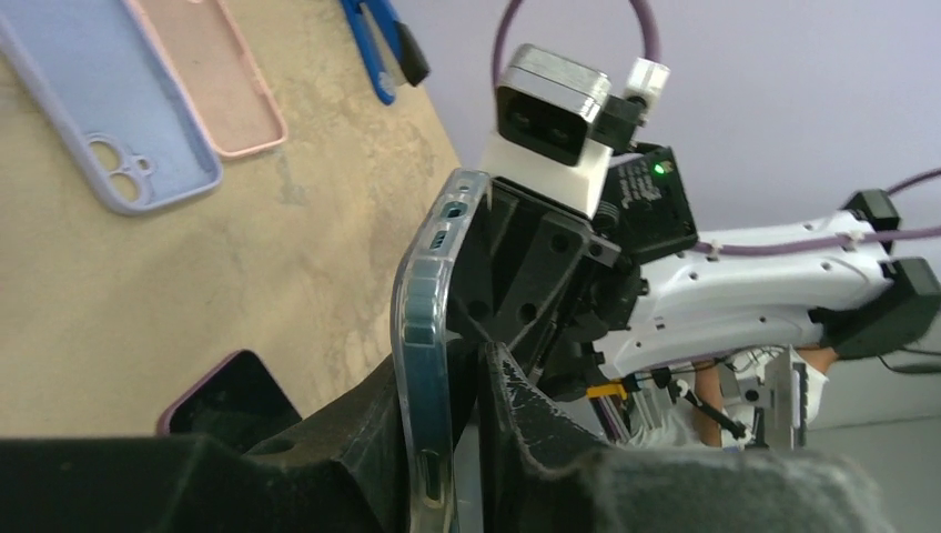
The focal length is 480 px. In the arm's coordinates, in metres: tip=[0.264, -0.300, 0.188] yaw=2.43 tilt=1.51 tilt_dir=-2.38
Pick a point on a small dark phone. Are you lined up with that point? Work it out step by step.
Small dark phone: at (236, 408)
Where the gripper would land if lowered vertically: (119, 438)
Error right in the image ≈ 0.050 m
Error up in the image ≈ 0.029 m
Image right, in the arm's axes = (cos(yaw), sin(yaw)) = (cos(2.43), sin(2.43)) = (-0.757, 0.653)
Image up, in the arm's axes = (-sin(yaw), cos(yaw)) = (-0.653, -0.757)
Move = error right × image right + error up × image up = 0.050 × (-0.757, 0.653) + 0.029 × (-0.653, -0.757) = (-0.057, 0.011) m
New position = tip + move = (0.264, -0.300) + (-0.057, 0.011) = (0.207, -0.289) m
Length of the move = √((-0.057)² + 0.011²) = 0.058 m
Lined up (within 0.02 m)? 0.058 ≥ 0.02, so no
